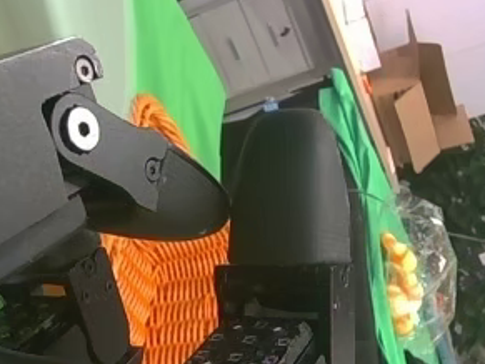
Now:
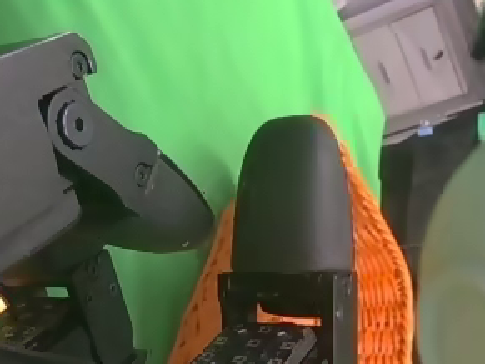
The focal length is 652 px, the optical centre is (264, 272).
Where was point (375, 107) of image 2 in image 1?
[216, 88]
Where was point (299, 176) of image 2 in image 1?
moved
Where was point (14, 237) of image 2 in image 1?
on the gripper
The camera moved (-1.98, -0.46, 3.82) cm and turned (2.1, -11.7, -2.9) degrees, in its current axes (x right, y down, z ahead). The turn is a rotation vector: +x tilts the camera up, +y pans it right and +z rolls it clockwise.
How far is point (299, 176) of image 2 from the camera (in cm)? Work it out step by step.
Same point in image 1: it moved, so can't triangulate
Depth ≈ 15.0 cm
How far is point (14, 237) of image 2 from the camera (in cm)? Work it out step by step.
Same point in image 1: it moves with the camera, so can't triangulate
Depth ≈ 10.2 cm
